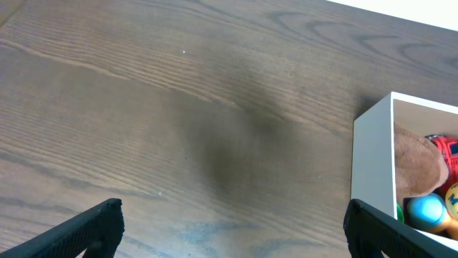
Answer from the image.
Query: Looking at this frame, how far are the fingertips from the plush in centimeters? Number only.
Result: 33.5
